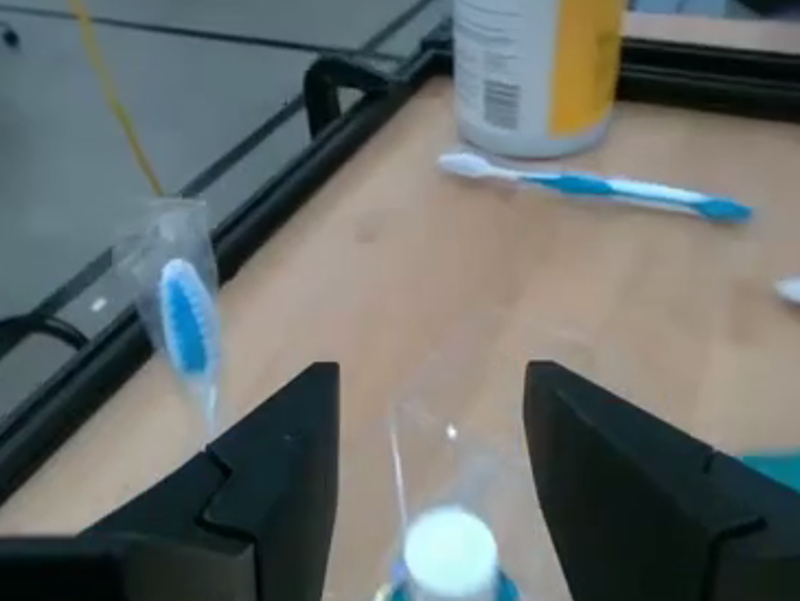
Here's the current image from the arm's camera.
[request] The toothbrush at (x=185, y=297): still ahead of the fingertips after they advance 1.8 inches in the direction they face? Yes or no?
[reply] yes
[request] How far sideways must you move the gripper to be aligned with the toothbrush at (x=185, y=297) in inches? Round it.
[reply] 2 left
